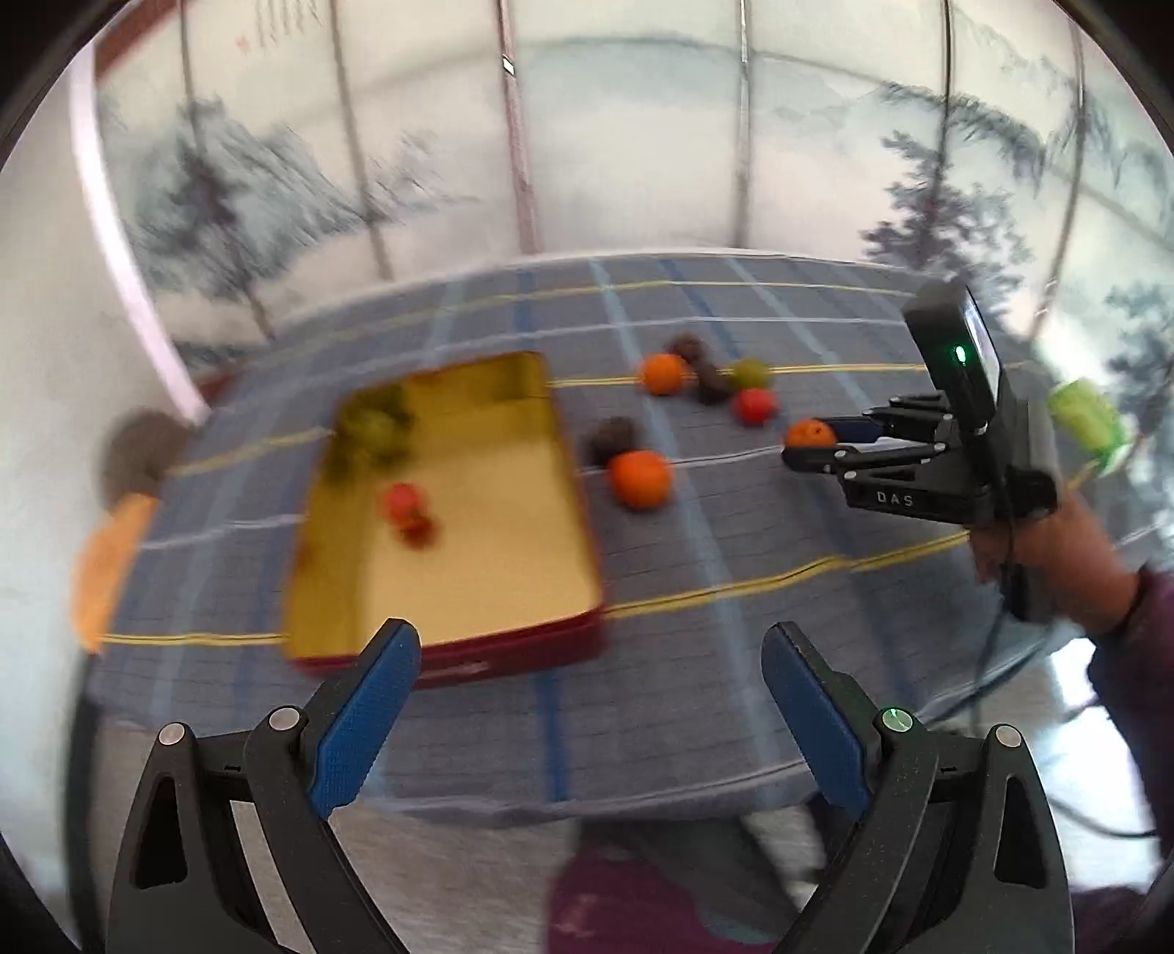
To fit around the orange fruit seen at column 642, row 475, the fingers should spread 3.9 centimetres.
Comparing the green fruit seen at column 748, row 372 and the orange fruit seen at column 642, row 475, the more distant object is the green fruit.
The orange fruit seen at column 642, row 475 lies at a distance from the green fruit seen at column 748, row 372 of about 15.3 centimetres.
